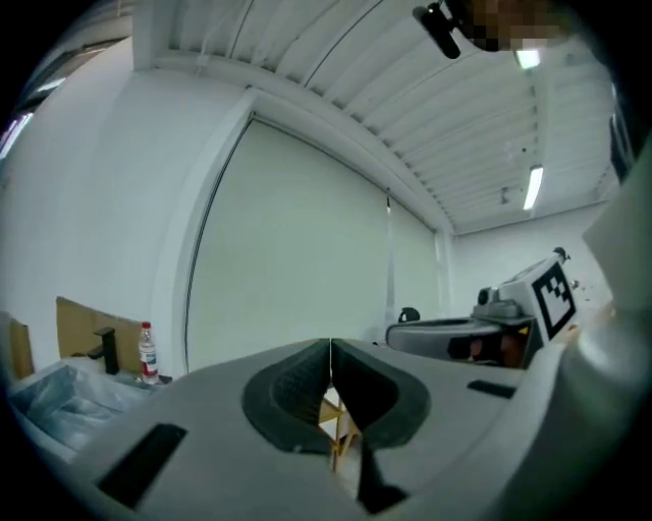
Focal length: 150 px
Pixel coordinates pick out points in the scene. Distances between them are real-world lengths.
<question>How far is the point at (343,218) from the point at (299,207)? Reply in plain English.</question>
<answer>The segment joining the point at (343,218) and the point at (299,207) has a length of 18.3 inches.</answer>
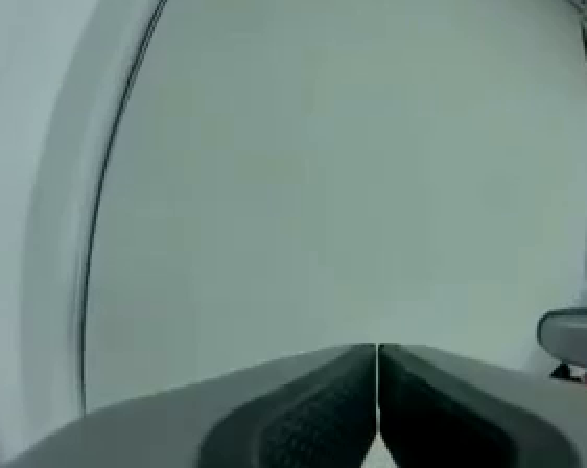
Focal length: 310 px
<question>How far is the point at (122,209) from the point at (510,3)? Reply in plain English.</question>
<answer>The segment joining the point at (122,209) and the point at (510,3) has a length of 58.9 inches.</answer>
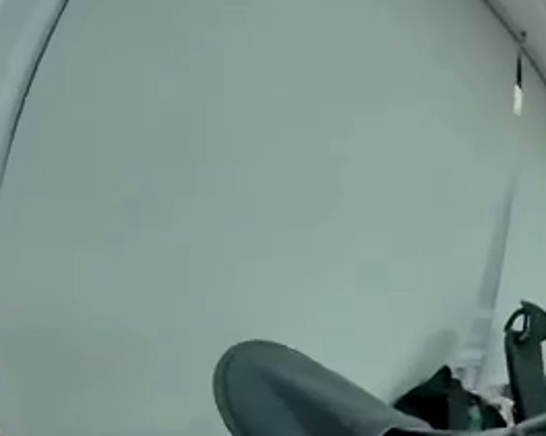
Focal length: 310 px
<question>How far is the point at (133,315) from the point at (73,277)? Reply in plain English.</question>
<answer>The segment joining the point at (133,315) and the point at (73,277) has a length of 5.6 inches.</answer>
